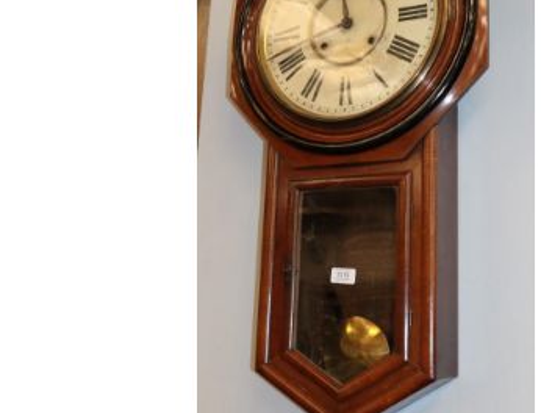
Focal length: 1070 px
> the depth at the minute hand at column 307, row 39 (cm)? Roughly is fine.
about 164 cm
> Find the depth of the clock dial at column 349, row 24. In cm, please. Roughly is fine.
about 162 cm
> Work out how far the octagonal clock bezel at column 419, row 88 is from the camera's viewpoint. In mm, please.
about 1511 mm
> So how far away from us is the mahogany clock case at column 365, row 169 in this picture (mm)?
about 1553 mm
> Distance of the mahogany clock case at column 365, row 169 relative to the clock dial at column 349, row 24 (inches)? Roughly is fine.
about 9 in
